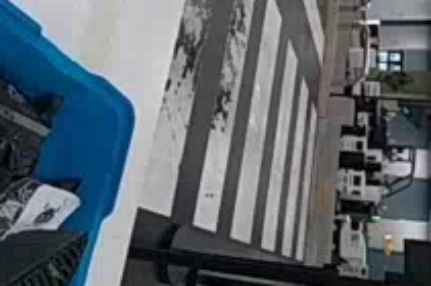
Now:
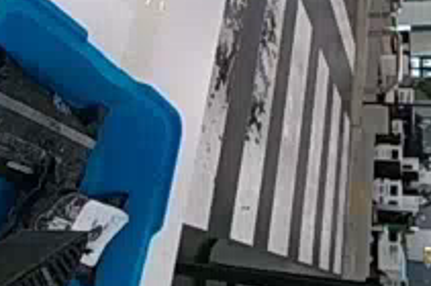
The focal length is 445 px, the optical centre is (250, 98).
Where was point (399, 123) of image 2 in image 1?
[364, 115]
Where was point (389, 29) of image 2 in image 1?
[358, 23]
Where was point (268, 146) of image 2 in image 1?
[234, 135]
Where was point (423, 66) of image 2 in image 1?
[390, 60]
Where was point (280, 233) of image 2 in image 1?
[244, 221]
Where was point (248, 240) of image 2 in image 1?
[211, 226]
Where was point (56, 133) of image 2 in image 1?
[9, 121]
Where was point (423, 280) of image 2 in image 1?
[383, 267]
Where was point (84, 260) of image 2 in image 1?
hidden
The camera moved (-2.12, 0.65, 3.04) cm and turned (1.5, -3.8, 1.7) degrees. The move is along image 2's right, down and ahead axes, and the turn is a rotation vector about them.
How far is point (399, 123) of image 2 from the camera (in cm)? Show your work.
In image 1: (364, 115)
Lens distortion: small
With the camera's turn undone = (364, 115) rotated by (-1.5, 3.8, -1.7) degrees = (397, 123)
Shift in x = 397 - 399 = -2 px, too small to triangulate
Estimated depth ≈ 948.5 cm
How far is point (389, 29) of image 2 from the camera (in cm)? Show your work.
In image 1: (358, 23)
Lens distortion: small
With the camera's turn undone = (358, 23) rotated by (-1.5, 3.8, -1.7) degrees = (387, 30)
Shift in x = 387 - 389 = -2 px, too small to triangulate
Estimated depth ≈ 833.2 cm
